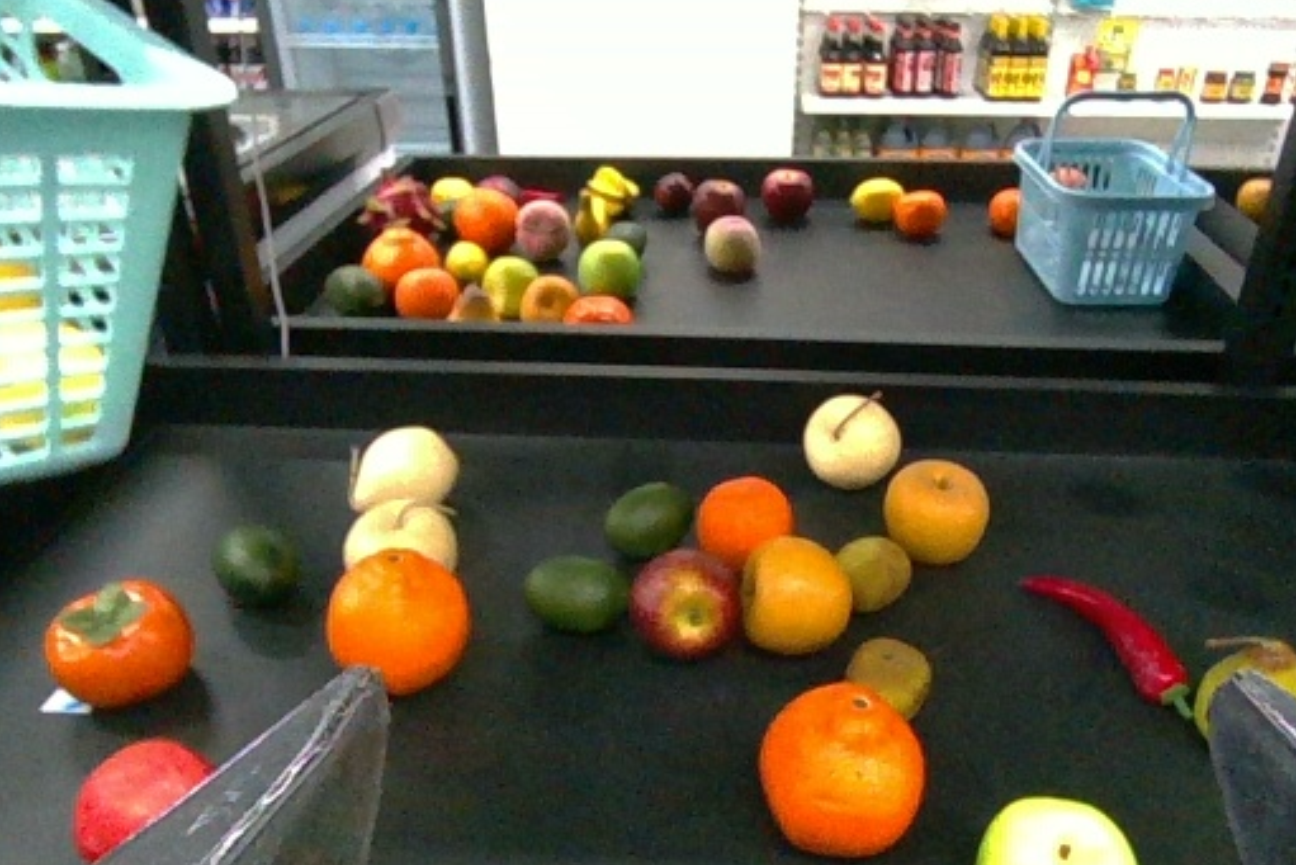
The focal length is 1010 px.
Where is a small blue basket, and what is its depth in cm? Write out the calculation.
Location: (1112, 216)
Edges: (1020, 199), (1213, 199)
Apparent span = 1213 - 1020 = 193 px
True span ≈ 28.6 cm
Depth = focal length · true span / apparent span = 1010 · 28.6 / 193 = 149.7 cm
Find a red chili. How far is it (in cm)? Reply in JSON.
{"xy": [1114, 635], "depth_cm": 76.2}
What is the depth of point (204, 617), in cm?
78.7
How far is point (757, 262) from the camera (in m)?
1.59
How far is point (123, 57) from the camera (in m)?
0.46
